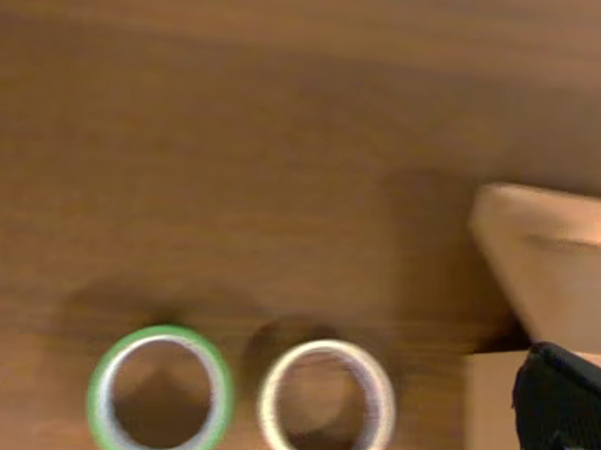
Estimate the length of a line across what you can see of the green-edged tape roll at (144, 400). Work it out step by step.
Actual size ≈ 9.3 cm
Opposite edges: (86, 400), (233, 400)
Apparent size = 233 − 86 = 147 px
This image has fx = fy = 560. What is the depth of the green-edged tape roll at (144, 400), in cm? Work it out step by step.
Depth = focal length × actual size / apparent size = 560 × 9.3 / 147 = 35.4 cm
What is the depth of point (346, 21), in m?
0.52
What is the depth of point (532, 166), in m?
0.50
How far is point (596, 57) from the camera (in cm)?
54.3
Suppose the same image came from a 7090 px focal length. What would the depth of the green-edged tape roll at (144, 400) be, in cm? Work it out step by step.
Depth = focal length × actual size / apparent size = 7090 × 9.3 / 147 = 448.6 cm
